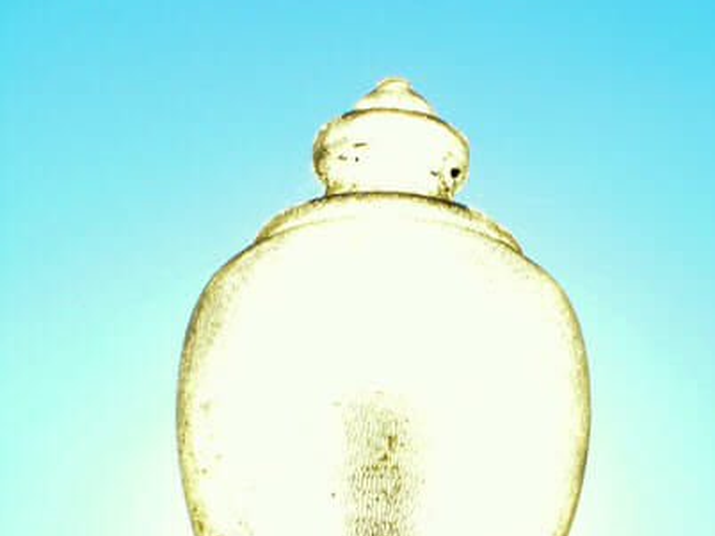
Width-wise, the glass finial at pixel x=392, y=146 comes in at 0.6 ft.
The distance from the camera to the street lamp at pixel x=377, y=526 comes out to 6.0 ft.
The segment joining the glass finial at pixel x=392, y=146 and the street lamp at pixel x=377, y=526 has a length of 1.5 ft.
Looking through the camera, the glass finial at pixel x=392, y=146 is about 6.8 ft away.
